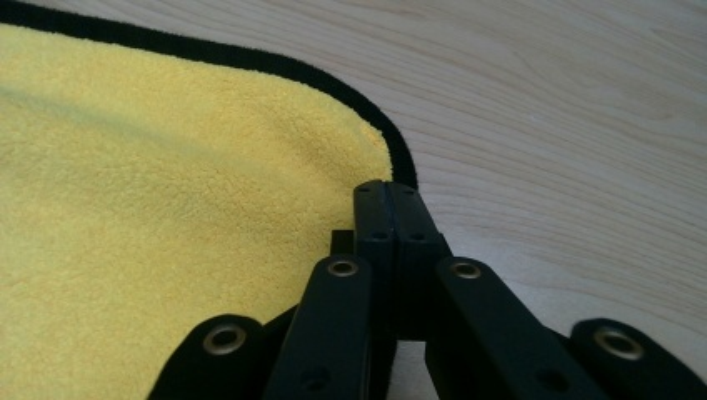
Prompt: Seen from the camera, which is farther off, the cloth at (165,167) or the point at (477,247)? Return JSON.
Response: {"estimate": "point at (477,247)"}

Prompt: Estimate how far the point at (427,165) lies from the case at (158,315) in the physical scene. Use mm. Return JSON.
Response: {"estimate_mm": null}

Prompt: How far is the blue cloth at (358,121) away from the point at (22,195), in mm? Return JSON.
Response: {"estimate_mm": null}

